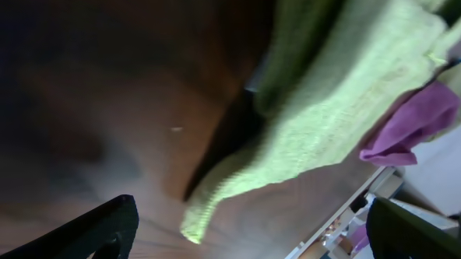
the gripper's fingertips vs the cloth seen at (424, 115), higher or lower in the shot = lower
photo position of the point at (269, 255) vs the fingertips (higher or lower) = lower
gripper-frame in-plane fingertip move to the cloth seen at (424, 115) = right: 29 centimetres, down: 11 centimetres
